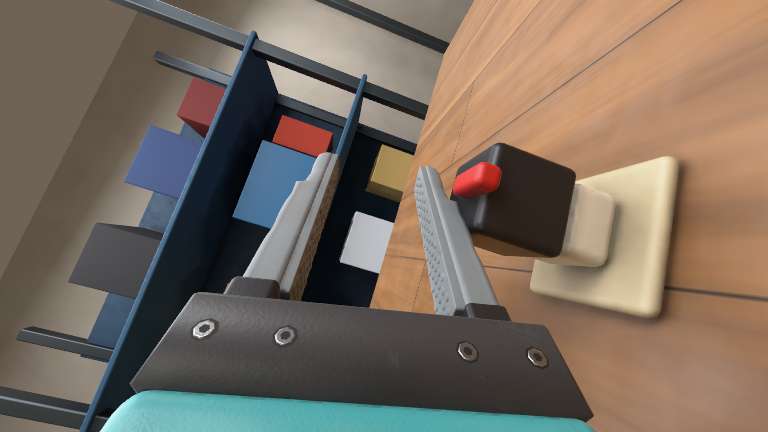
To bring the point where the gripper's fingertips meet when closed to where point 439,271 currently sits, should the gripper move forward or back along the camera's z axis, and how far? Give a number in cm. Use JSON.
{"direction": "back", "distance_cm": 6.7}

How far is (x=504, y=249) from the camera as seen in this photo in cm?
12.8

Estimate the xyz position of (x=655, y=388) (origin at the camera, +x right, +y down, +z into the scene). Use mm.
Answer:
(95, 61, 99)

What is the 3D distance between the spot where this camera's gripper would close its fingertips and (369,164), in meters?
1.769

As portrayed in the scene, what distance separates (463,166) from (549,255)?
0.184ft

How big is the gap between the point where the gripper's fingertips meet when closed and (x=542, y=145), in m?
0.131

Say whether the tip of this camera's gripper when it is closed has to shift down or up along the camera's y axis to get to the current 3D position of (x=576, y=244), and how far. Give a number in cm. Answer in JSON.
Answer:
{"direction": "down", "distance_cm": 3.7}

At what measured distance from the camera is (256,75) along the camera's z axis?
146.4 cm

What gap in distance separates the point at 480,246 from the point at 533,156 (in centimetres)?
4.8

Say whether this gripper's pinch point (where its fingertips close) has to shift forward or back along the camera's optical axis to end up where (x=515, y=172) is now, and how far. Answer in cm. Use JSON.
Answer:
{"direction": "back", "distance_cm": 5.3}

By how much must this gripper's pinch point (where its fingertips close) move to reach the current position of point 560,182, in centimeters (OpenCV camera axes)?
(7.6, 1.2, -5.0)

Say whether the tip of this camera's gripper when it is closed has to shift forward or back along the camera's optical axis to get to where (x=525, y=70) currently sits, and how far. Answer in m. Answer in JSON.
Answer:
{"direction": "forward", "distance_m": 0.107}

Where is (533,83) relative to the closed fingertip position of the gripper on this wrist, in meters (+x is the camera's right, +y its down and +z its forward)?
(0.136, -0.092, 0.084)

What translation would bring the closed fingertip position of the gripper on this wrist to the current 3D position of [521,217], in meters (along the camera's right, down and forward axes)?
(0.058, 0.026, -0.055)

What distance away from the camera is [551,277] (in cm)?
15.0

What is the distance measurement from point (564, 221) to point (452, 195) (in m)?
0.050

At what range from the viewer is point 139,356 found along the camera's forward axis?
4.040 ft

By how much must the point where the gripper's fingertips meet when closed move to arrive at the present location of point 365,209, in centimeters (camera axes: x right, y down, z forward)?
(-11.9, -1.8, 169.7)

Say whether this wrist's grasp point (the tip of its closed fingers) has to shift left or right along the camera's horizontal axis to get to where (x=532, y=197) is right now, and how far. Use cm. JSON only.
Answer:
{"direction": "right", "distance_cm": 6.3}

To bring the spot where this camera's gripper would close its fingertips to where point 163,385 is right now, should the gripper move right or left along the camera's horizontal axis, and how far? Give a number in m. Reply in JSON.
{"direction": "left", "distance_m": 0.032}
